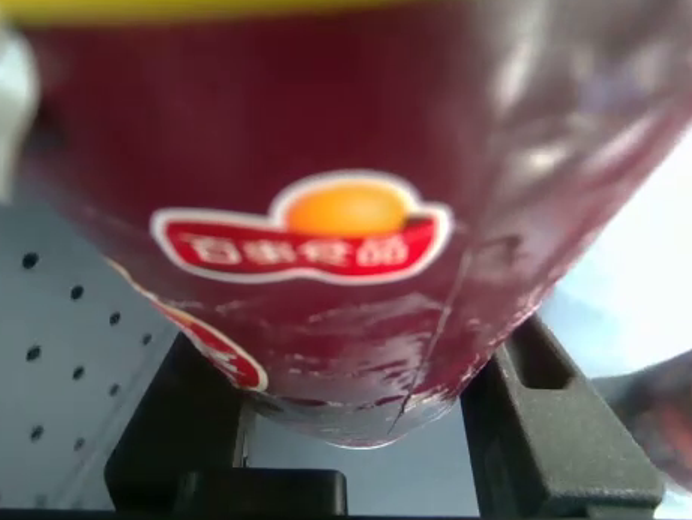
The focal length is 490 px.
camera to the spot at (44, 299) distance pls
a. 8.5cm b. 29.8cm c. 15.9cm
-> c
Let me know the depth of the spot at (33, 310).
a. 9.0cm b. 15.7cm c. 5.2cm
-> b
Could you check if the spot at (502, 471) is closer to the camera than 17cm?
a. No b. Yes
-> b
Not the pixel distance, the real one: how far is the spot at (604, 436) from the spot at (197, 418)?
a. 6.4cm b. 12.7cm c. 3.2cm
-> a
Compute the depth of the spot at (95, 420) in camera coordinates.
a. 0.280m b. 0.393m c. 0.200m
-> c
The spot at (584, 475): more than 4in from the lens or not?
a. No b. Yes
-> a
